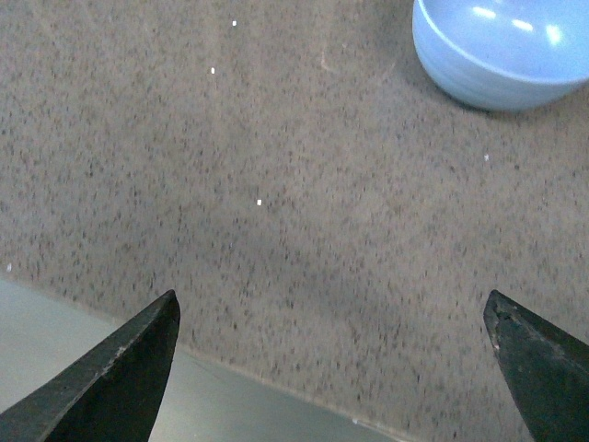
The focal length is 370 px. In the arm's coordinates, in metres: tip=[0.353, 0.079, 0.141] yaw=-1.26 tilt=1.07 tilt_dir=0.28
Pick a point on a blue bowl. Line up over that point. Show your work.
Blue bowl: pixel (500, 54)
Going straight down, the gripper lands at: (297, 370)
Gap right in the picture ≈ 0.162 m
Gap up in the picture ≈ 0.240 m
Picture right, in the arm's axes = (cos(yaw), sin(yaw)) = (cos(-1.26), sin(-1.26)) = (0.306, -0.952)
Picture up, in the arm's axes = (-sin(yaw), cos(yaw)) = (0.952, 0.306)
Move = gap right × picture right + gap up × picture up = 0.162 × (0.306, -0.952) + 0.240 × (0.952, 0.306) = (0.278, -0.081) m
Target = tip + move = (0.353, 0.079) + (0.278, -0.081) = (0.631, -0.002) m
Distance to move = √(0.278² + (-0.081)²) = 0.290 m
Lined up to begin with (within 0.02 m)? 0.290 ≥ 0.02, so no
